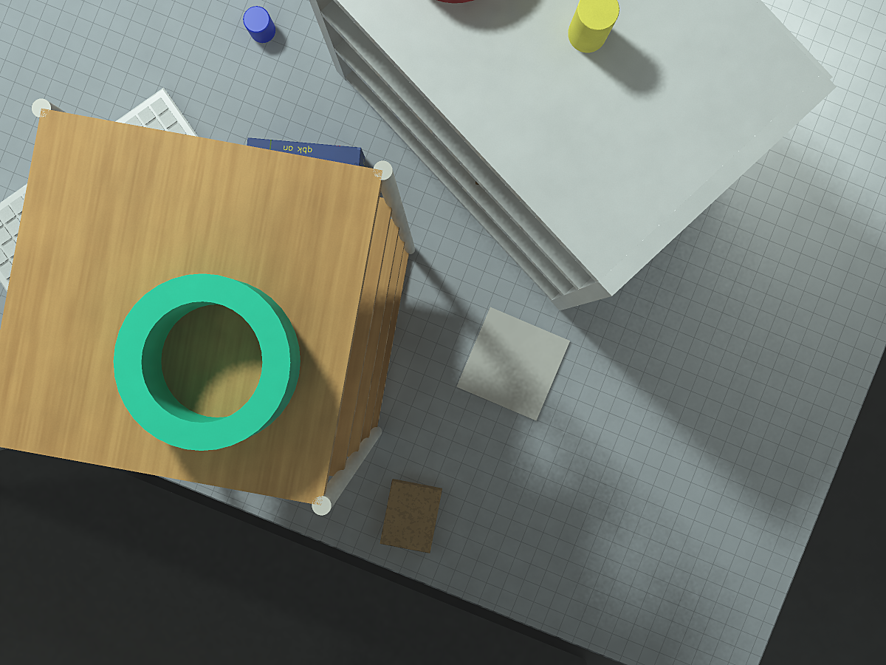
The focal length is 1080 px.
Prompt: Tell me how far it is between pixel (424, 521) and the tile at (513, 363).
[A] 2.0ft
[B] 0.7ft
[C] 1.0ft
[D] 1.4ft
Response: B

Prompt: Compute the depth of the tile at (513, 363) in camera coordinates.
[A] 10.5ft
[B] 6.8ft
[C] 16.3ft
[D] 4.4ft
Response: D

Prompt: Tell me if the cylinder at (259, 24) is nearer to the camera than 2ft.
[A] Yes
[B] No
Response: B

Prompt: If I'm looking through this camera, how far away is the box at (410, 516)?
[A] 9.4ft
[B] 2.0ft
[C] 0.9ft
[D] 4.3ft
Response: D

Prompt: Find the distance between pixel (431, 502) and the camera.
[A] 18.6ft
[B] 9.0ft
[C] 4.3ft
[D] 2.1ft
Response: C

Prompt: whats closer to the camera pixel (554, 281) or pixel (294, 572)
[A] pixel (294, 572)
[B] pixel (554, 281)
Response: B

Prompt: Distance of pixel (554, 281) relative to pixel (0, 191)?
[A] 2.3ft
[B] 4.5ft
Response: A

